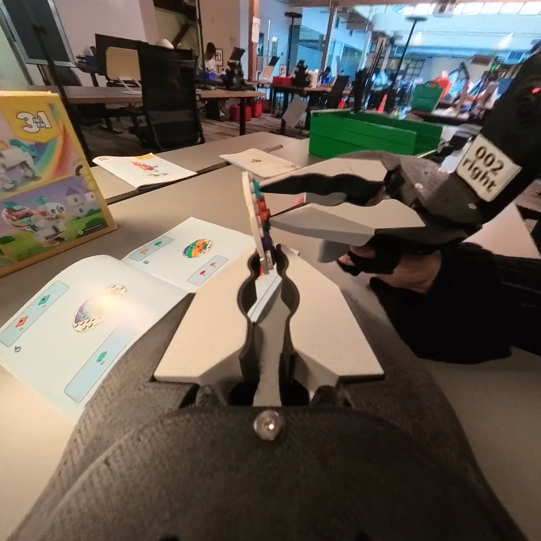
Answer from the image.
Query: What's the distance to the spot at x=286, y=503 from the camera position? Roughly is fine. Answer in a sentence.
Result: It's 4 cm away.
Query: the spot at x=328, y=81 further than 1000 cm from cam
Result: No
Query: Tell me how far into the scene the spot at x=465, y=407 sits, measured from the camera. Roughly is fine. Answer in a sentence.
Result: The depth is 17 cm.
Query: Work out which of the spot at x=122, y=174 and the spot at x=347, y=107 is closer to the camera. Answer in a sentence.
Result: The spot at x=122, y=174 is in front.
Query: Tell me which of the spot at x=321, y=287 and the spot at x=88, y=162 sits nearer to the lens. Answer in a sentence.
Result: It looks like the spot at x=321, y=287 is nearer.
